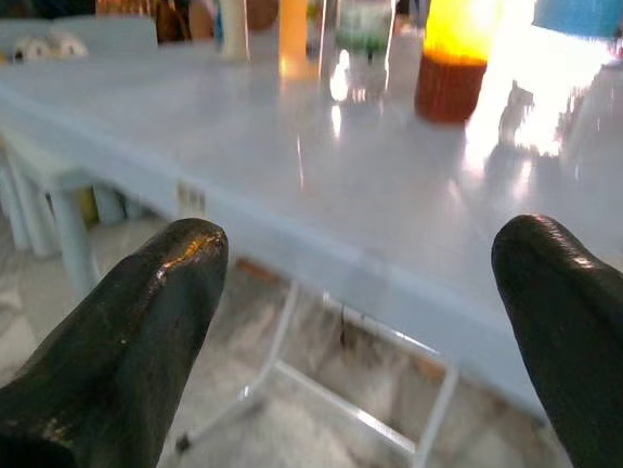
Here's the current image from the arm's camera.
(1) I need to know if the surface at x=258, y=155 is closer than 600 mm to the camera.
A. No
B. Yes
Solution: B
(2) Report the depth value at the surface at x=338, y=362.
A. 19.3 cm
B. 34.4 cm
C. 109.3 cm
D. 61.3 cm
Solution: C
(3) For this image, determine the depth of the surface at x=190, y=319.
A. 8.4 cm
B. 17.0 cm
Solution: A
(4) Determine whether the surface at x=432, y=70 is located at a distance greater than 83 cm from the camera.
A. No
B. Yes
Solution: A
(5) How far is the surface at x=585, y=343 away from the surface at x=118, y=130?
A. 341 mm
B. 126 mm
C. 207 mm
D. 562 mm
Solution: A
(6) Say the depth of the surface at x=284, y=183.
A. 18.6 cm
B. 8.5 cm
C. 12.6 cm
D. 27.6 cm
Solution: D
